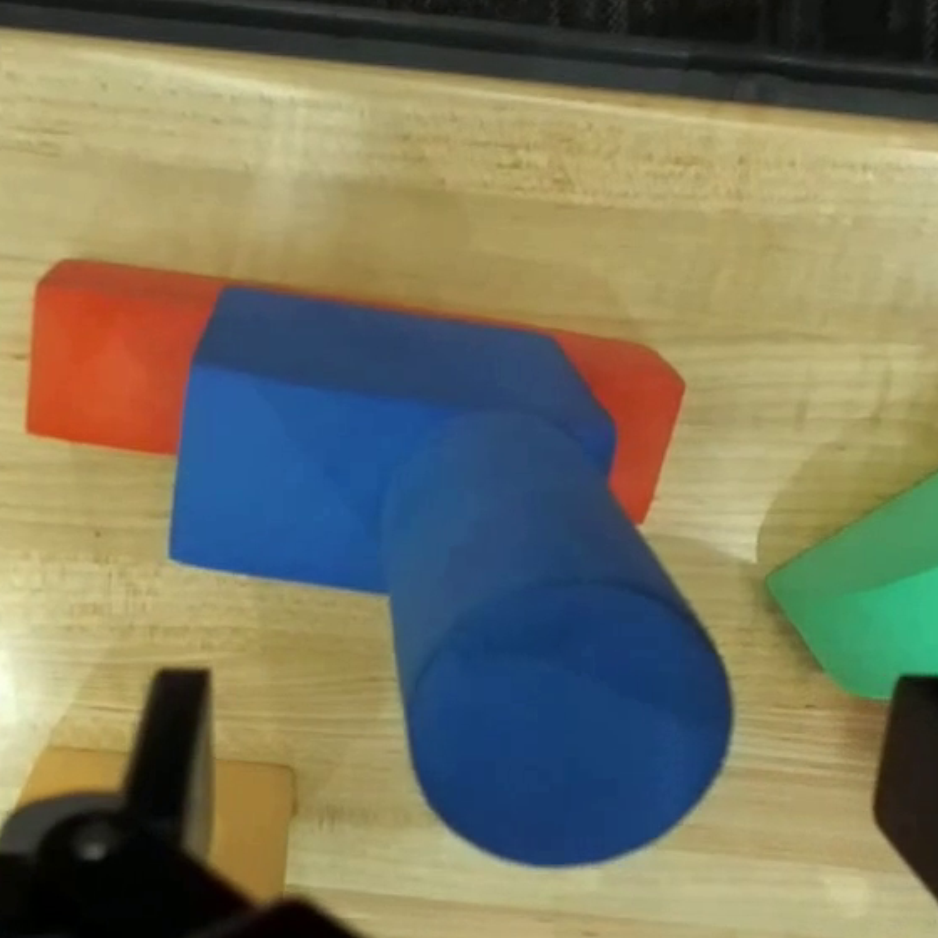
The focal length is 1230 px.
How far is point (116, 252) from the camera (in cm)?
30.8
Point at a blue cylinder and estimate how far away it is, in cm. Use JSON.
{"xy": [565, 689], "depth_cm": 13.8}
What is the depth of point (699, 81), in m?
1.217
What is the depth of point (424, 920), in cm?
38.5
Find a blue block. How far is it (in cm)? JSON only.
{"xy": [334, 384], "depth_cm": 20.8}
